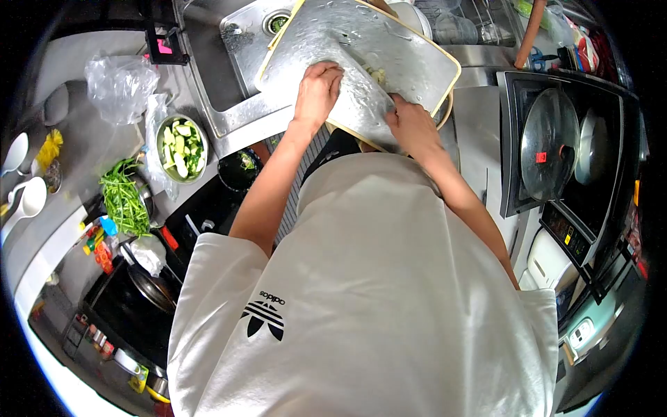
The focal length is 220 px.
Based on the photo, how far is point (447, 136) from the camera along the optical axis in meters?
1.167

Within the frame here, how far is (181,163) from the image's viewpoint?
44.9 cm

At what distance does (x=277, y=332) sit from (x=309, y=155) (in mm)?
531

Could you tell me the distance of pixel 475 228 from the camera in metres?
0.261

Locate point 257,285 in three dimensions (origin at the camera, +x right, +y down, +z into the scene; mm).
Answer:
(-68, 74, 188)

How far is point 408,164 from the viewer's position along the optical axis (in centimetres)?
34.2

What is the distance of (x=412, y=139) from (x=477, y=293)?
9.29 inches

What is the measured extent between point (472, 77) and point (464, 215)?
36.4 cm

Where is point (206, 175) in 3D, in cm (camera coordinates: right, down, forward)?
(-64.7, -17.6, 99.4)

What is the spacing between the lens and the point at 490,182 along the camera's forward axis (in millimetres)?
866

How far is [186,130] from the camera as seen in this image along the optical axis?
1.408 feet

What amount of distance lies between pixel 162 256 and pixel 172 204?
0.763ft

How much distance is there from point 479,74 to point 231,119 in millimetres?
620

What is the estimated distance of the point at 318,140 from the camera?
23.41 inches

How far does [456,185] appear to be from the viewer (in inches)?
10.91

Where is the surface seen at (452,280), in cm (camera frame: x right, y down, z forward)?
(11.5, 6.6, 16.7)

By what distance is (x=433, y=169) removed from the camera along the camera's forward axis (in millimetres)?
290
